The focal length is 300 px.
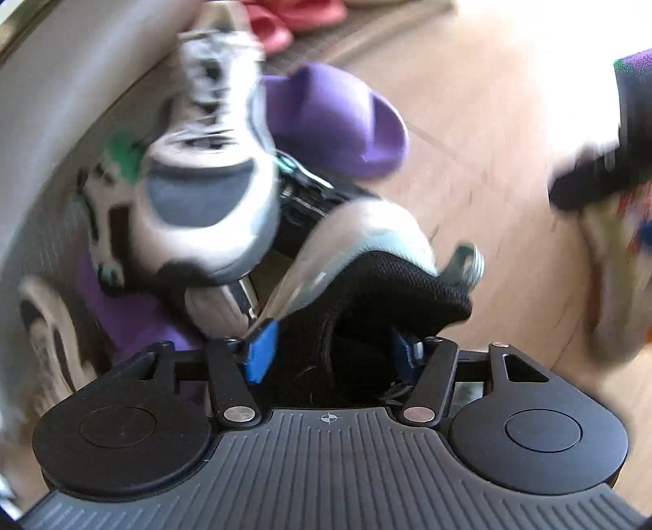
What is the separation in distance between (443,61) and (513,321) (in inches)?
13.05

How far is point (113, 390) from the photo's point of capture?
6.1 cm

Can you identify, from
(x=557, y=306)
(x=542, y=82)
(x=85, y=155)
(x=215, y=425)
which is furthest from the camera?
(x=85, y=155)

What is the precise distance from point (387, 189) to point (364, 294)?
19.5 cm

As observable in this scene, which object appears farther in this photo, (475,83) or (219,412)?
(475,83)

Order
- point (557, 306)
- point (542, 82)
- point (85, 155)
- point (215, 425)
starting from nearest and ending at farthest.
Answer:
1. point (215, 425)
2. point (557, 306)
3. point (542, 82)
4. point (85, 155)

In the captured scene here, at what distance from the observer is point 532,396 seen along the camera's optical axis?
61mm

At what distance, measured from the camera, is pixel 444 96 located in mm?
310

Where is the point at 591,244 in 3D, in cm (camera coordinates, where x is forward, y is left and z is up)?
(23.8, -27.1, 1.5)

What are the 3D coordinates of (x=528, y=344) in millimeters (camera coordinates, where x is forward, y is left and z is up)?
(227, -174, -77)

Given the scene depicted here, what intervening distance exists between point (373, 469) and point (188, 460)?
36 mm

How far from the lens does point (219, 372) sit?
7.8 centimetres

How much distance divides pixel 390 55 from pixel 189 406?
1.407 feet

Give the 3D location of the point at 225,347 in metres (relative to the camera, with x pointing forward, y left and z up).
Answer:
(0.093, 0.036, -0.029)

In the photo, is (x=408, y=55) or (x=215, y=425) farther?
(x=408, y=55)

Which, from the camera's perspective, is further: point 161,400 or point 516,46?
point 516,46

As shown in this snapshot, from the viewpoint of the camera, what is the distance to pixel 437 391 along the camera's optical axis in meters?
0.071

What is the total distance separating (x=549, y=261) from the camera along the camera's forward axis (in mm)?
243

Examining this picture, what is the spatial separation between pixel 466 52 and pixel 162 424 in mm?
485

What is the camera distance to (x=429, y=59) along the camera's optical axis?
0.331 m

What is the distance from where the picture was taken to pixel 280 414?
0.209 feet

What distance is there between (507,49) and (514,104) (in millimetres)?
144

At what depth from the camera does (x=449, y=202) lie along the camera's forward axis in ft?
0.900
